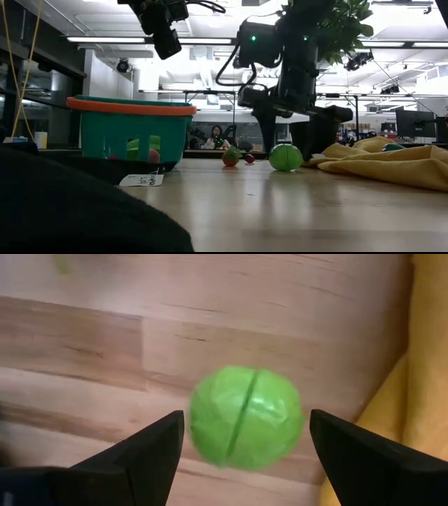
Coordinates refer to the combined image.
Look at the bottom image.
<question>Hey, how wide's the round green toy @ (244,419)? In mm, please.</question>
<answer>50</answer>
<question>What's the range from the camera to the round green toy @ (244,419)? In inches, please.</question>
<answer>3.4</answer>
